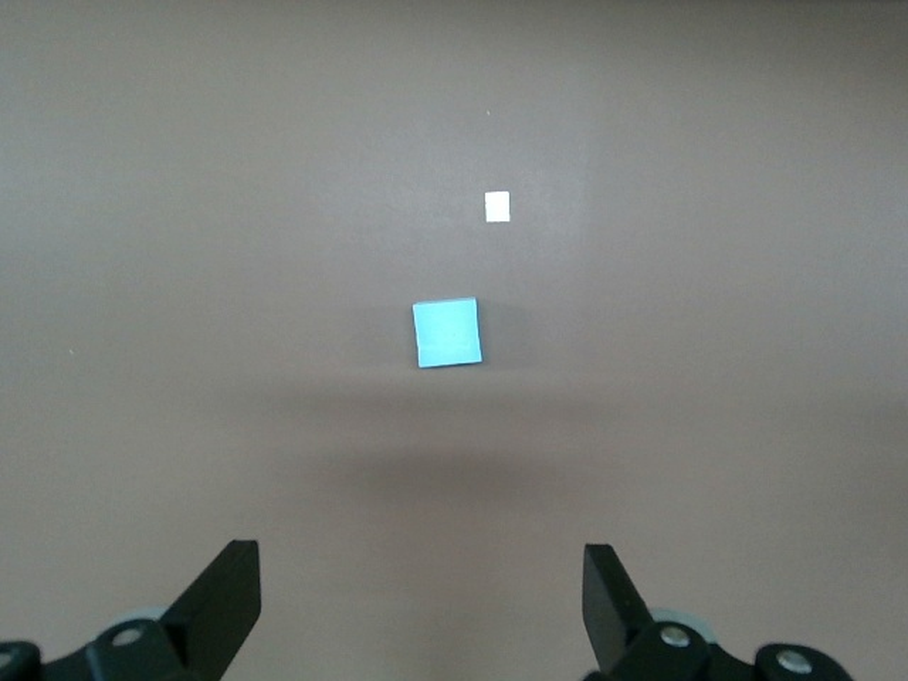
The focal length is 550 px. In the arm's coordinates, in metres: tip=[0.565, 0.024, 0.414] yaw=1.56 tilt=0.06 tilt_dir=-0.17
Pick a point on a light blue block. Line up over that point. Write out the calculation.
Light blue block: pixel (446, 322)
Going straight down, the gripper lands at: (451, 352)
Gap right in the picture: about -0.005 m
Gap up in the picture: about 0.029 m
Picture right, in the arm's axes = (cos(yaw), sin(yaw)) = (cos(1.56), sin(1.56)) = (0.011, 1.000)
Picture up, in the arm's axes = (-sin(yaw), cos(yaw)) = (-1.000, 0.011)
Move = gap right * picture right + gap up * picture up = -0.005 * (0.011, 1.000) + 0.029 * (-1.000, 0.011) = (-0.029, -0.005) m
Target = tip + move = (0.565, 0.024) + (-0.029, -0.005) = (0.536, 0.019) m
Distance to move = sqrt((-0.029)^2 + (-0.005)^2) = 0.029 m
Lined up before moving (within 0.02 m)? 0.029 >= 0.02, so no
